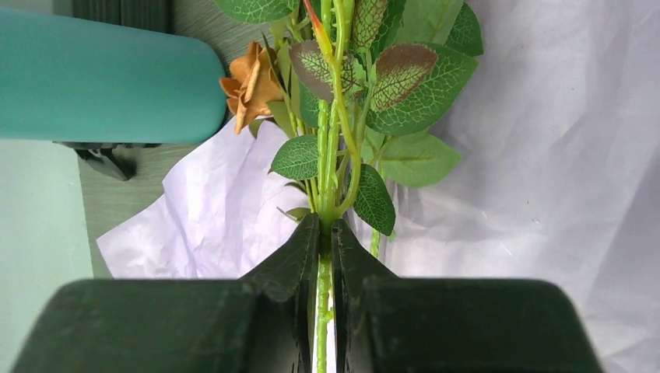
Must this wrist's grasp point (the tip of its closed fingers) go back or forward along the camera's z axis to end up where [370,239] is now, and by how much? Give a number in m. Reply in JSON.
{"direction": "forward", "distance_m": 0.081}

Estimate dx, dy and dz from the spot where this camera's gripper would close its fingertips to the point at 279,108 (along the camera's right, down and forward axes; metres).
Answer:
(-0.029, -0.065, 0.055)

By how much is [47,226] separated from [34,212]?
3.3cm

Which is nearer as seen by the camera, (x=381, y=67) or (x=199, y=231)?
(x=381, y=67)

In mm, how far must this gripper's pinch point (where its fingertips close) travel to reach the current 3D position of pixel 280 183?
135

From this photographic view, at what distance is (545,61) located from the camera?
162 mm

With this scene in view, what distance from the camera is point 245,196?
30.1cm

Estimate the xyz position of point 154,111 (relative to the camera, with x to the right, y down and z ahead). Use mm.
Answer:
(-140, -60, 264)

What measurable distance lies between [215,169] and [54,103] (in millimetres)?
128

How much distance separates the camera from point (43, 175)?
624 millimetres

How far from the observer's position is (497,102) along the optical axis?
0.176 meters

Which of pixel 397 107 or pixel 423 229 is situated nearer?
pixel 397 107

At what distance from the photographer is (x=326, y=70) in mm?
111

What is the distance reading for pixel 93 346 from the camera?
1.18 inches

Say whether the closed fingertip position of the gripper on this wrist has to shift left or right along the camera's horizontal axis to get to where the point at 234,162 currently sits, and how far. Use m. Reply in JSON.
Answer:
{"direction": "left", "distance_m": 0.085}

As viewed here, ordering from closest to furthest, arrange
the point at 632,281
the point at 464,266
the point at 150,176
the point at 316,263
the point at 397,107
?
1. the point at 316,263
2. the point at 397,107
3. the point at 632,281
4. the point at 464,266
5. the point at 150,176

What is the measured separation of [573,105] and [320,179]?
4.96 inches

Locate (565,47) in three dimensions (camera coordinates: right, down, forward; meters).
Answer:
(0.110, -0.066, 0.156)

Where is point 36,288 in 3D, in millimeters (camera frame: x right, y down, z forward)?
(-543, 186, 612)

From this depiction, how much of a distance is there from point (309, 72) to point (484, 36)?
115 millimetres

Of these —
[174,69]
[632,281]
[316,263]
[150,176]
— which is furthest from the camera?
[150,176]

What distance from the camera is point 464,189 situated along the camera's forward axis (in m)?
0.192

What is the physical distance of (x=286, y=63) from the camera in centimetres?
19.1

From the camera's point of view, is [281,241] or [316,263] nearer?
[316,263]

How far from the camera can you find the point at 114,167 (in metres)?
0.427

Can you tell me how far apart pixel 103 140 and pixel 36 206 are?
0.508m

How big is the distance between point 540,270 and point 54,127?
1.040ft
